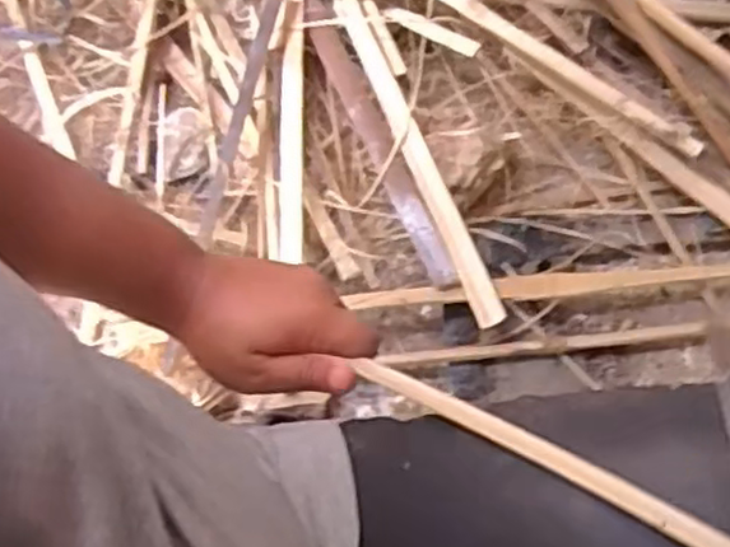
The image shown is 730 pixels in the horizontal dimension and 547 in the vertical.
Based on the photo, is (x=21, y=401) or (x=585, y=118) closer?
(x=21, y=401)

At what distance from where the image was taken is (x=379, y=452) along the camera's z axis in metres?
0.463

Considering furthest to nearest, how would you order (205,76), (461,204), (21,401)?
(205,76), (461,204), (21,401)

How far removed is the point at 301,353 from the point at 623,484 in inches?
7.78

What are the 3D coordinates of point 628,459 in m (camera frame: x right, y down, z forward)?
(0.131, 0.092, 0.418)

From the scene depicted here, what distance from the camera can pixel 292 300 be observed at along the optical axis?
515 mm

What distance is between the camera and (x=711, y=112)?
915 millimetres

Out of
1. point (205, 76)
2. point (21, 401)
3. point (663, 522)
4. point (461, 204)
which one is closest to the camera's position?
point (21, 401)

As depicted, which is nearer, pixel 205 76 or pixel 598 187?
pixel 598 187

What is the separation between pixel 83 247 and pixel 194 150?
50.6 cm

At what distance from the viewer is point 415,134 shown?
0.921 m

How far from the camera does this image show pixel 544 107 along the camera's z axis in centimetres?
96.2

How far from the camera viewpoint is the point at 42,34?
1082 mm

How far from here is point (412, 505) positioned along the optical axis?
430mm

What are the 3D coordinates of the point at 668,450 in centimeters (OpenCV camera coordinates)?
(15.0, 8.7, 41.5)

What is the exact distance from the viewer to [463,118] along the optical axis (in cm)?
96.9

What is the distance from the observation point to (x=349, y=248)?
2.930 ft

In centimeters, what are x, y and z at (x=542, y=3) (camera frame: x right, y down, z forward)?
(19.1, -28.7, 95.9)

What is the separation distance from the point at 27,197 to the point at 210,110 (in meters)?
0.541

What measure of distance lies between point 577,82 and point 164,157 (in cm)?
44.8

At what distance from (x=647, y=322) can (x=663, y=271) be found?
53 mm

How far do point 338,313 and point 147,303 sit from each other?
4.20 inches

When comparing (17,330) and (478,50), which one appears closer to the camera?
(17,330)
